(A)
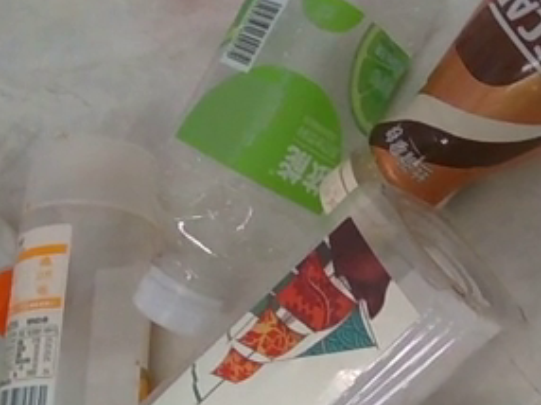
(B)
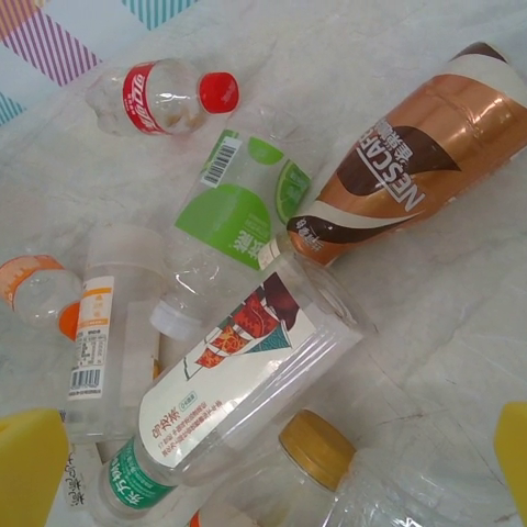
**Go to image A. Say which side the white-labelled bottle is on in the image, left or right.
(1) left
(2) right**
(1) left

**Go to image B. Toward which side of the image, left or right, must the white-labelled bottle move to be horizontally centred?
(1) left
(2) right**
(2) right

